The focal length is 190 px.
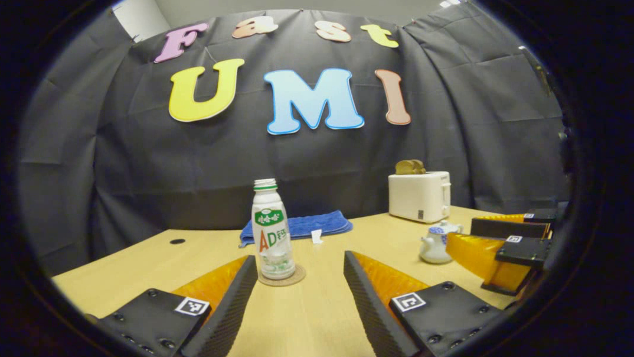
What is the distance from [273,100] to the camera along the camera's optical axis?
670mm

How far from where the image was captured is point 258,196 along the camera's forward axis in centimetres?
30.4

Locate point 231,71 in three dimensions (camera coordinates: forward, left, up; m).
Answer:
(0.627, 0.353, 0.523)

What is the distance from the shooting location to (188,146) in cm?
59.8

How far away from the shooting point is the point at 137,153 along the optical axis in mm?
532

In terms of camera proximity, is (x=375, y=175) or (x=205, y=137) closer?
(x=205, y=137)

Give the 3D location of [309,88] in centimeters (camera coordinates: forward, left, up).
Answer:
(69.6, 2.1, 41.6)

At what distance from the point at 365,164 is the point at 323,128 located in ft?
0.758

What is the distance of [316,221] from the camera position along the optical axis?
0.642 m

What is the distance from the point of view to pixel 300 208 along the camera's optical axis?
694mm

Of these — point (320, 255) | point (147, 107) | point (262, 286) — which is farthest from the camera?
point (147, 107)

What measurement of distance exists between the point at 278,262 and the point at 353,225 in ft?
1.288

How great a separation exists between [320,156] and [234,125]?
357mm

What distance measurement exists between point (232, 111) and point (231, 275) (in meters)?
0.700

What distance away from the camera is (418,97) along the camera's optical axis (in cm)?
82.0

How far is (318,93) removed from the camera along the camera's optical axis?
27.62 inches

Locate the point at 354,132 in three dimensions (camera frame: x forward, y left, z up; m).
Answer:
(0.731, -0.154, 0.207)

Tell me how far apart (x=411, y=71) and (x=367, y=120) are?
0.540 metres

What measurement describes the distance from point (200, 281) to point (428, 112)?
1080mm

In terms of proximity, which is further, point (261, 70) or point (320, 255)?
point (261, 70)

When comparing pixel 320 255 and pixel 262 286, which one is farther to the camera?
pixel 320 255

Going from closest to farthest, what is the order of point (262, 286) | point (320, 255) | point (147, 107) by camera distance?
point (262, 286), point (320, 255), point (147, 107)

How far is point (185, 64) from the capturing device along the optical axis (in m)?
0.574
